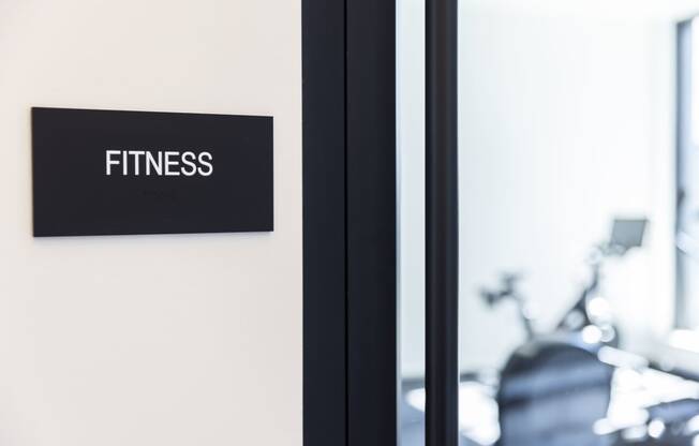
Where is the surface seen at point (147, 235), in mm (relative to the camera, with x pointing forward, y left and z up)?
(562, 170, -10)

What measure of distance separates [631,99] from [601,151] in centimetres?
8

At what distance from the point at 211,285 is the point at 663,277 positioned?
0.56 m

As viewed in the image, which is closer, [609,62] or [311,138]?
[311,138]

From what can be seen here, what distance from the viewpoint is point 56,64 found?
1.74ft

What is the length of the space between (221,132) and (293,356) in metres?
0.21

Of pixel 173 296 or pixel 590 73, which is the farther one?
pixel 590 73

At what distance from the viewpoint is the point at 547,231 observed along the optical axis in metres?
0.78

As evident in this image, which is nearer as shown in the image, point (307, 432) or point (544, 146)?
point (307, 432)

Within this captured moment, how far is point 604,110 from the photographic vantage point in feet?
2.66

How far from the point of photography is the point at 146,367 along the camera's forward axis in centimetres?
56

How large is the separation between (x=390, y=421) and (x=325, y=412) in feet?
0.25

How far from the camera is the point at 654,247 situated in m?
0.82

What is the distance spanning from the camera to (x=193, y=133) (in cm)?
57

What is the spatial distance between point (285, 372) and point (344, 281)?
10 centimetres

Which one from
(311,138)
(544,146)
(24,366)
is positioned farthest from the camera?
(544,146)

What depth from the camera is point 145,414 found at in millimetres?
566

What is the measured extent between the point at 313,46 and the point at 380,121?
98 mm

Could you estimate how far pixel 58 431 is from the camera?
540 millimetres

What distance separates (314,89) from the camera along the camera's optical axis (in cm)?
63

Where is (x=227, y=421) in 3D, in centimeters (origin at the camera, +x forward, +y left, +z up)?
(59, 11, -18)

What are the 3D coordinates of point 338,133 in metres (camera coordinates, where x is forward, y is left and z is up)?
(0.64, 0.01, 0.09)

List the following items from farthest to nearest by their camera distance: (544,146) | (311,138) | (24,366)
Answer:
(544,146) > (311,138) > (24,366)
